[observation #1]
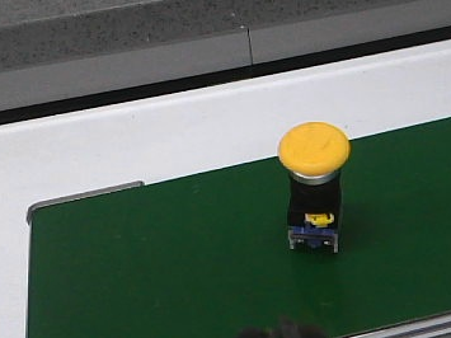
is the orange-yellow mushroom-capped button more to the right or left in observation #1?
right

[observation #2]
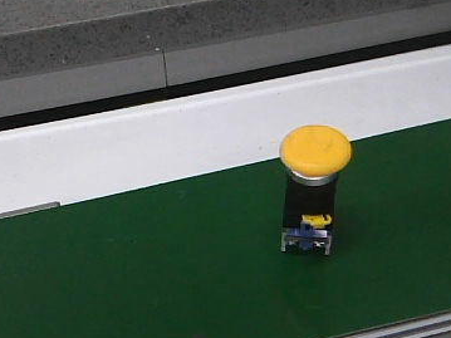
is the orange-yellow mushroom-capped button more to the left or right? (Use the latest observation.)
right

